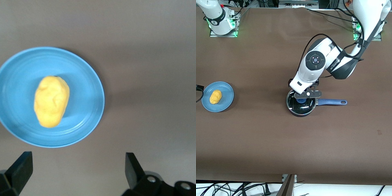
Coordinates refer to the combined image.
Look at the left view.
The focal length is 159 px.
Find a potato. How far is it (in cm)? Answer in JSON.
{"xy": [51, 101], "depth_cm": 24.7}
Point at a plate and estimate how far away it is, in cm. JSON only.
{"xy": [12, 73], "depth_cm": 27.7}
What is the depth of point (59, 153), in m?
0.363
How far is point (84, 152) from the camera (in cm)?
36.8
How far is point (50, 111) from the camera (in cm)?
25.0
